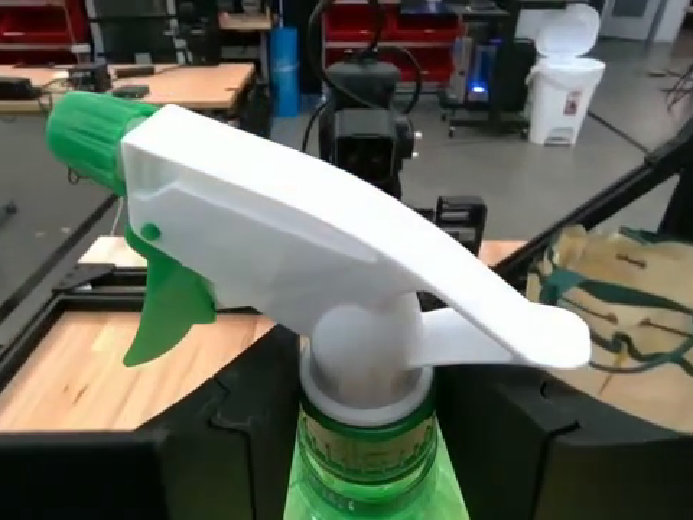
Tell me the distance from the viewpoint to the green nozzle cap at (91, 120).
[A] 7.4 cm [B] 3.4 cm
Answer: A
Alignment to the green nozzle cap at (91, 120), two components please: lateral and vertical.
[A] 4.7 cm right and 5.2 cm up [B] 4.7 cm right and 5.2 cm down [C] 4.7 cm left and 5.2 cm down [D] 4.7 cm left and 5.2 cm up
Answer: D
